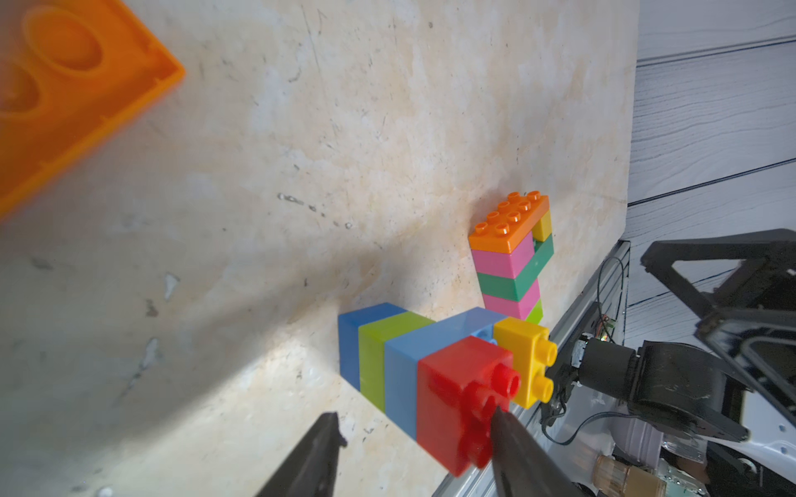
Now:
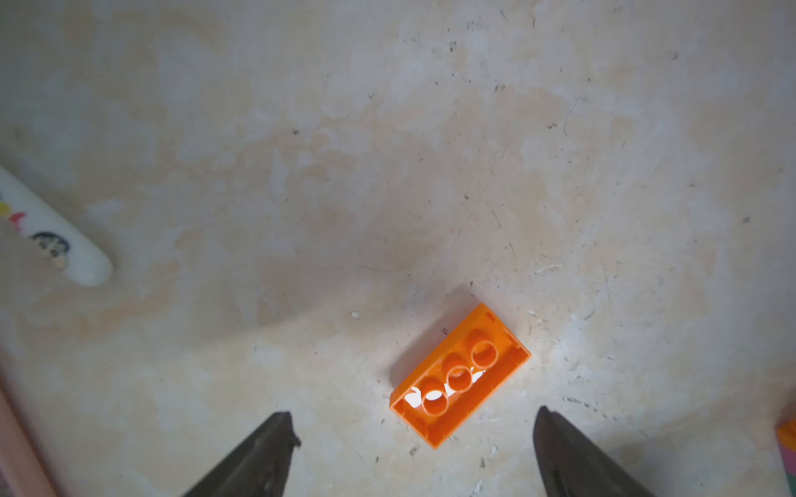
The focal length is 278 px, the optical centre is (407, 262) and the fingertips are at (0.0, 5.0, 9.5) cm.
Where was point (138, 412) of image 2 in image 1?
out of view
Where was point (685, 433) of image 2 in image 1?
[412, 243]
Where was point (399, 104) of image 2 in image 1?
out of view
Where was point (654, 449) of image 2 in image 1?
[390, 261]
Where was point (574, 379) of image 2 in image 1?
[291, 170]
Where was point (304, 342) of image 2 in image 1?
out of view
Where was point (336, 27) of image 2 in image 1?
out of view
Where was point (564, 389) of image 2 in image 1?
[278, 183]
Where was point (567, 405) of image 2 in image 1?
[286, 207]
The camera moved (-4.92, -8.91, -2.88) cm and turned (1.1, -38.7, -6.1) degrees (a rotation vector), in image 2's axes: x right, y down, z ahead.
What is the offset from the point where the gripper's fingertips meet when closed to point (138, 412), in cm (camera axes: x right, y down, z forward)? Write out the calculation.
Same point in image 1: out of view, so can't triangulate
Depth: about 13.6 cm
Right of the camera: about -13.2 cm
Down from the camera: about 6.8 cm
From the fingertips = (right, down, depth) - fingertips = (-13.2, 6.8, 13.6) - (0.0, 5.0, 9.5) = (-13.2, 1.8, 4.1) cm
Would closing now pinch that exact spot? no
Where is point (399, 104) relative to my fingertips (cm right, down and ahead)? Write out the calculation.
Same point in image 1: out of view, so can't triangulate
Depth: about 12.0 cm
Right of the camera: about -0.3 cm
Down from the camera: about -6.4 cm
From the fingertips = (right, down, depth) - fingertips = (-0.3, -6.4, 12.0) - (0.0, 5.0, 9.5) = (-0.3, -11.4, 2.5) cm
Would closing now pinch that exact spot? no
